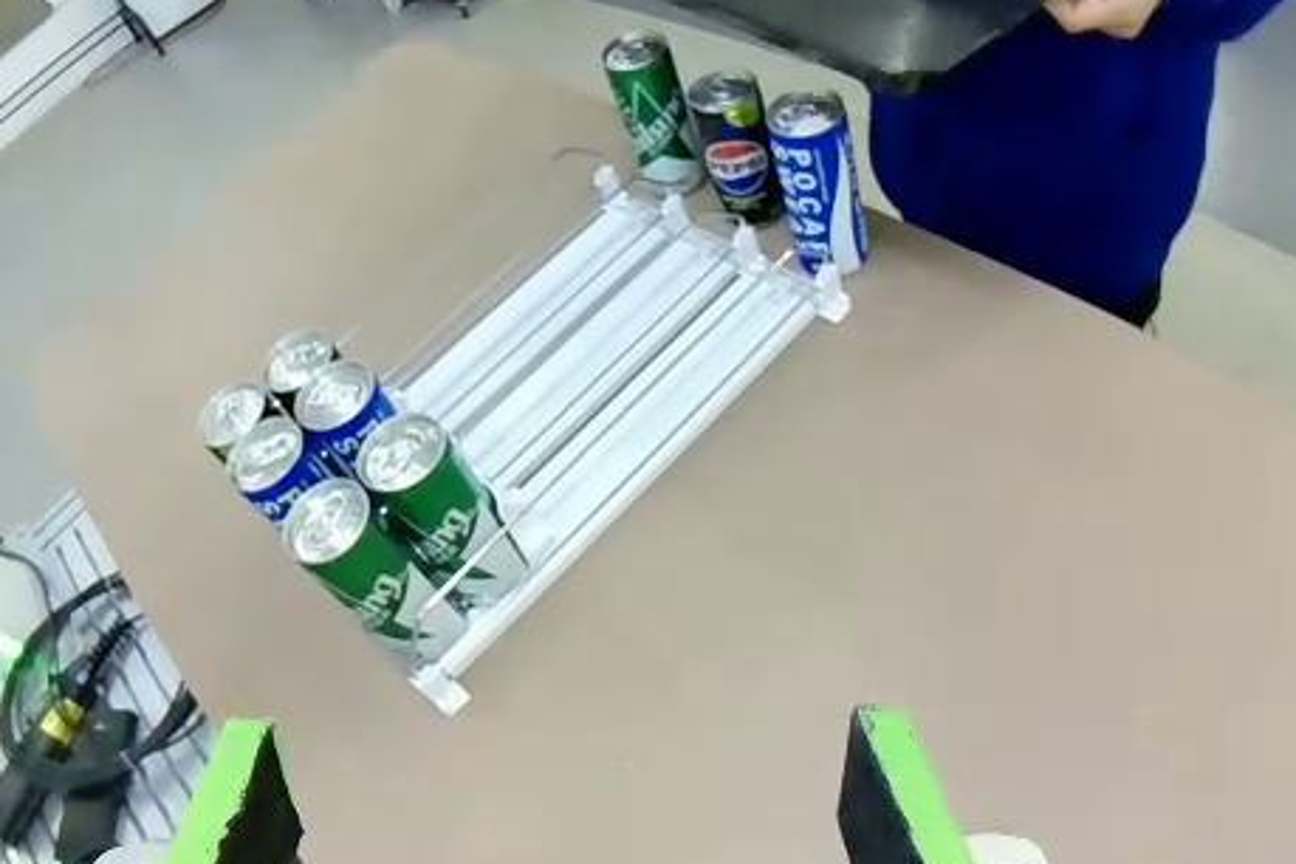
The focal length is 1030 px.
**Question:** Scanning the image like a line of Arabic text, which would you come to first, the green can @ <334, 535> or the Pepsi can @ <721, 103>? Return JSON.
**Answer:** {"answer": "the Pepsi can"}

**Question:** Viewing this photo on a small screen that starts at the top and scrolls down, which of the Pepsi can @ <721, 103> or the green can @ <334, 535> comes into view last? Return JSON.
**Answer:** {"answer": "the green can"}

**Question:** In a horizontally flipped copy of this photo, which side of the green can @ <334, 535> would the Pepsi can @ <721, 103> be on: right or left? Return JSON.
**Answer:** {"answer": "left"}

